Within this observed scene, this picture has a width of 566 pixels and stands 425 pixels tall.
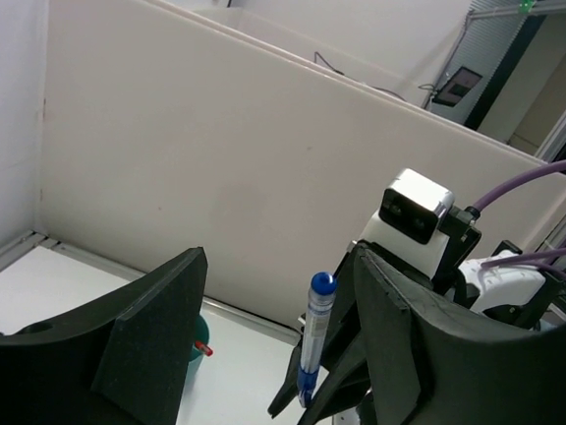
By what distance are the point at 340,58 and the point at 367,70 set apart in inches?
5.83

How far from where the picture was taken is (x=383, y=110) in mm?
701

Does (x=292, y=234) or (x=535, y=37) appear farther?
(x=535, y=37)

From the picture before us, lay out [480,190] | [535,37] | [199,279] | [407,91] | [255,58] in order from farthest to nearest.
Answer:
[535,37], [407,91], [480,190], [255,58], [199,279]

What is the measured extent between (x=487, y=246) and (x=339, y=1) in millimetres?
1452

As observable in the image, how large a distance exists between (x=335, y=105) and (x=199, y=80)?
0.856 ft

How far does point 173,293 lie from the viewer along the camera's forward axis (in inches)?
4.50

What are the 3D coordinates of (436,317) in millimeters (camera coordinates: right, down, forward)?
(32, 22, 79)

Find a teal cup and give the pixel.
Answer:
(199, 338)

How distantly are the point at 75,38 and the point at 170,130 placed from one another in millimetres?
236

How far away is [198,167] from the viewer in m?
0.82

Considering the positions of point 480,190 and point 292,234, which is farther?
point 292,234

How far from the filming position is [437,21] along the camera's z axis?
1.76 metres

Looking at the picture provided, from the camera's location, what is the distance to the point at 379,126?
2.347ft

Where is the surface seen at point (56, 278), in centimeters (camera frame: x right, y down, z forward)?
(-45.7, 13.4, 78.5)

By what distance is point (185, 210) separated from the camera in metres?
0.87

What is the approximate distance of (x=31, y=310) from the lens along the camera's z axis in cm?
70.5

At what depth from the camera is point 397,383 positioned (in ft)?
0.29
